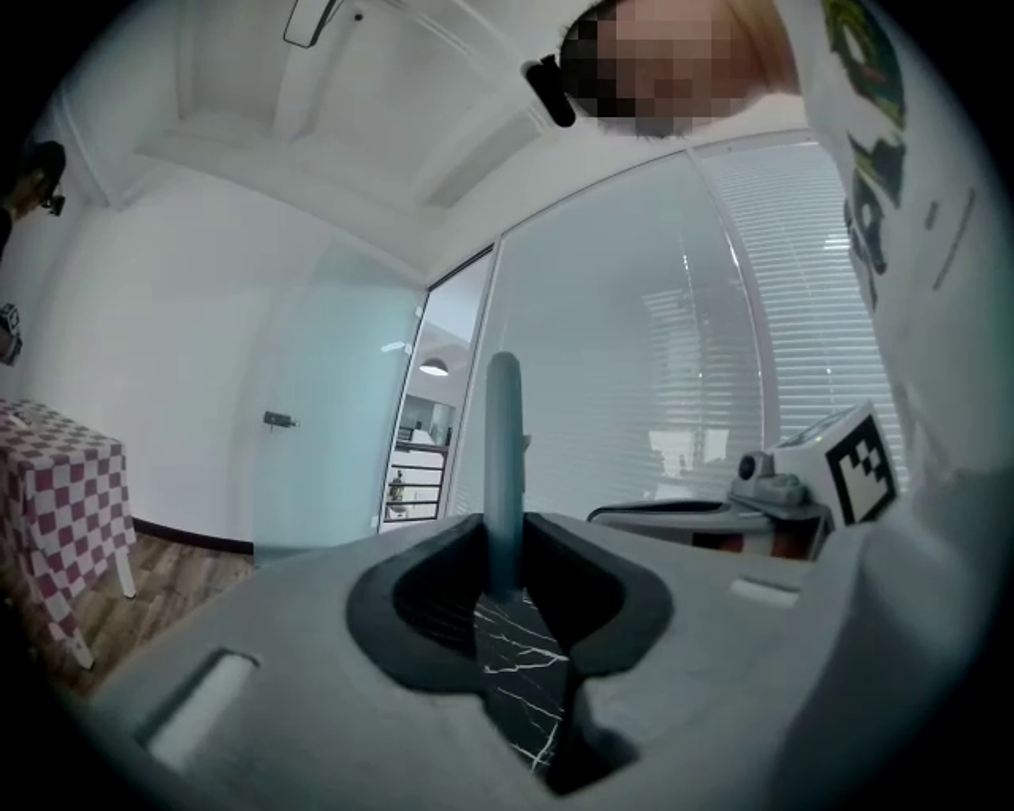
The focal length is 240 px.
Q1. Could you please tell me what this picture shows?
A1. It is a fisheye view from a gripper, with a slim teal object upright between its dark jaws, in a white room with a glass door and a person leaning in from above.

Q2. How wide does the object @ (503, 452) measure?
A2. Approximately 1.7 cm.

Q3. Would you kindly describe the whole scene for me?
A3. The room has white walls, a wood-look floor, an open frosted glass door and a glass partition beside a window with horizontal blinds. A person with a pixelated face leans in at the top right, and another person is partly visible at the left edge near a table with a checkered cloth. In the foreground is a grey gripper with dark jaws, and a second device with a black-and-white square marker sits at the right.

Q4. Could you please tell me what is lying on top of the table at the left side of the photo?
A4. A checkered tablecloth

